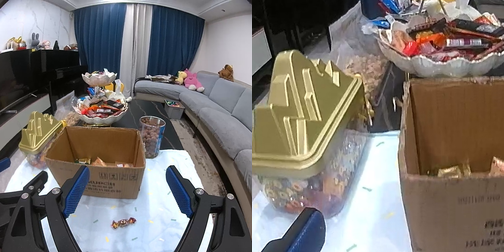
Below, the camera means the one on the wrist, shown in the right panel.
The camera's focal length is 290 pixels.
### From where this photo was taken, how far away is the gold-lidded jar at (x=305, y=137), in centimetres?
Approximately 32.2 centimetres

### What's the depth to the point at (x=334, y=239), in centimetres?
Approximately 33.7 centimetres

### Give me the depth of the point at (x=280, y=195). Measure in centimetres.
Approximately 35.6 centimetres

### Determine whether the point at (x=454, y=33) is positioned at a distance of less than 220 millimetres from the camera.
No

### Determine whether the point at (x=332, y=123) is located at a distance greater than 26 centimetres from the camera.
Yes

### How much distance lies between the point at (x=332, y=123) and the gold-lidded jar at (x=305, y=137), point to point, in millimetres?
Approximately 49 millimetres

